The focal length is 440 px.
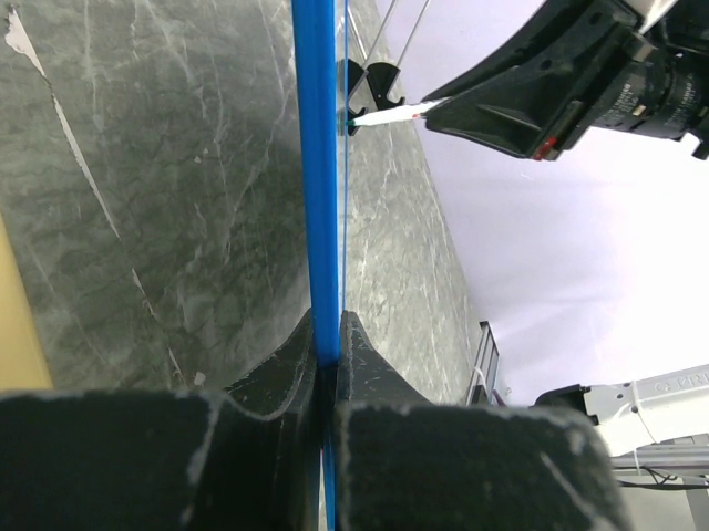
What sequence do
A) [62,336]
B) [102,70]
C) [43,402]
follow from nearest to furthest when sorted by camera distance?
[43,402]
[62,336]
[102,70]

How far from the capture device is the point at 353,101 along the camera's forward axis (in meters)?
0.48

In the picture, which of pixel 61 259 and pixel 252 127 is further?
pixel 252 127

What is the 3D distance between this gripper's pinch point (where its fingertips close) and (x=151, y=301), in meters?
0.10

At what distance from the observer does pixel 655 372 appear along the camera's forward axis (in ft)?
2.43

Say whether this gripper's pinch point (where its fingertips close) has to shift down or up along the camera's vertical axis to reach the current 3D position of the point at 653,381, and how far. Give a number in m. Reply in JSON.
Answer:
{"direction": "down", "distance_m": 0.104}

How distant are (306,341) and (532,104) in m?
0.26

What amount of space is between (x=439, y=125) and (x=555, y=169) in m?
0.48

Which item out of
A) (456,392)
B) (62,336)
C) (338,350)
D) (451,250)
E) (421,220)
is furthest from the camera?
(451,250)

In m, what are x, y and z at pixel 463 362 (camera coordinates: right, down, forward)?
(0.158, 0.134, 0.619)

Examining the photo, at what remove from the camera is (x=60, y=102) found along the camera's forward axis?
0.592ft

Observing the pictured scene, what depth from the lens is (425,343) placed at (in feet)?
1.64

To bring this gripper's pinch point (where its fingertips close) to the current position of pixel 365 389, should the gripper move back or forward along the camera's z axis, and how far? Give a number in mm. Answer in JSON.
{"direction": "back", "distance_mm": 68}

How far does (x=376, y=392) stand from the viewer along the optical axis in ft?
0.26

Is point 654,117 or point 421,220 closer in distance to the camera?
point 654,117

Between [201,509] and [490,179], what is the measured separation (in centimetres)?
75.3

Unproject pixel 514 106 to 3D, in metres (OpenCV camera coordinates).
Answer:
(0.108, -0.108, 0.288)

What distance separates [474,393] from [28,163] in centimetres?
59.1

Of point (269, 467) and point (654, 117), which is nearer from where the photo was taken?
point (269, 467)

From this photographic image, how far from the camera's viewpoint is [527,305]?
778 mm

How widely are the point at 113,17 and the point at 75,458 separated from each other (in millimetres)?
252

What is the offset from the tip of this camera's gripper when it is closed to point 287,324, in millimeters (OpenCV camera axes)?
(-37, 19, 132)

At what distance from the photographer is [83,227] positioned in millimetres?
177

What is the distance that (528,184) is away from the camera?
2.328ft

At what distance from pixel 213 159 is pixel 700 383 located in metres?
0.50

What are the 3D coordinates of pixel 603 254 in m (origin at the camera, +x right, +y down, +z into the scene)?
(0.411, -0.022, 0.707)

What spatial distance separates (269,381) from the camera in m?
0.09
